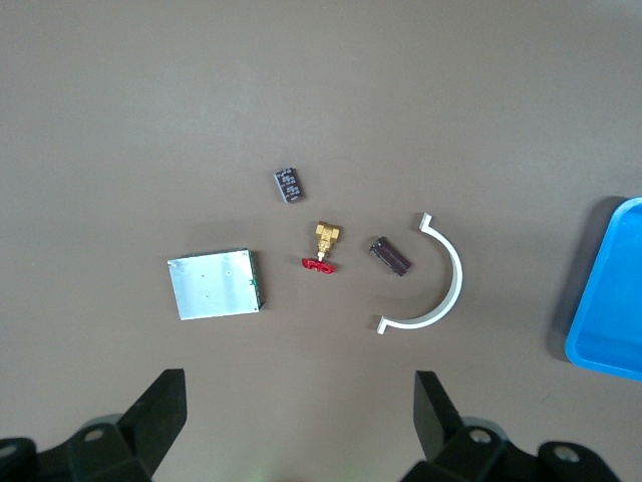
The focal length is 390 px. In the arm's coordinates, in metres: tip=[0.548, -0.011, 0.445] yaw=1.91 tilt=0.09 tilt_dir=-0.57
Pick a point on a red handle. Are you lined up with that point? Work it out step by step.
Red handle: pixel (318, 266)
Going straight down, the gripper lands at: (339, 243)
Gap right in the picture ≈ -0.031 m
Gap up in the picture ≈ -0.030 m
Picture right, in the arm's axes = (cos(yaw), sin(yaw)) = (cos(1.91), sin(1.91)) = (-0.333, 0.943)
Picture up, in the arm's axes = (-sin(yaw), cos(yaw)) = (-0.943, -0.333)
Move = gap right × picture right + gap up × picture up = -0.031 × (-0.333, 0.943) + (-0.030) × (-0.943, -0.333) = (0.039, -0.019) m
Target = tip + move = (0.548, -0.011) + (0.039, -0.019) = (0.587, -0.030) m
Length of the move = √(0.039² + (-0.019)²) = 0.043 m
Lined up (within 0.02 m)? 0.043 ≥ 0.02, so no
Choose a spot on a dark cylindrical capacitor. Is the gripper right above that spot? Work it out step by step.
Dark cylindrical capacitor: pixel (388, 257)
Going straight down, the gripper lands at: (339, 243)
Gap right in the picture ≈ 0.075 m
Gap up in the picture ≈ -0.020 m
Picture right, in the arm's axes = (cos(yaw), sin(yaw)) = (cos(1.91), sin(1.91)) = (-0.333, 0.943)
Picture up, in the arm's axes = (-sin(yaw), cos(yaw)) = (-0.943, -0.333)
Move = gap right × picture right + gap up × picture up = 0.075 × (-0.333, 0.943) + (-0.020) × (-0.943, -0.333) = (-0.006, 0.077) m
Target = tip + move = (0.548, -0.011) + (-0.006, 0.077) = (0.542, 0.066) m
Length of the move = √((-0.006)² + 0.077²) = 0.077 m
Lined up (within 0.02 m)? 0.077 ≥ 0.02, so no
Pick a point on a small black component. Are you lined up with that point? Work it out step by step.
Small black component: pixel (289, 186)
Going straight down, the gripper lands at: (339, 243)
Gap right in the picture ≈ -0.072 m
Gap up in the picture ≈ 0.089 m
Picture right, in the arm's axes = (cos(yaw), sin(yaw)) = (cos(1.91), sin(1.91)) = (-0.333, 0.943)
Picture up, in the arm's axes = (-sin(yaw), cos(yaw)) = (-0.943, -0.333)
Move = gap right × picture right + gap up × picture up = -0.072 × (-0.333, 0.943) + 0.089 × (-0.943, -0.333) = (-0.060, -0.098) m
Target = tip + move = (0.548, -0.011) + (-0.060, -0.098) = (0.488, -0.109) m
Length of the move = √((-0.060)² + (-0.098)²) = 0.115 m
Lined up (within 0.02 m)? 0.115 ≥ 0.02, so no
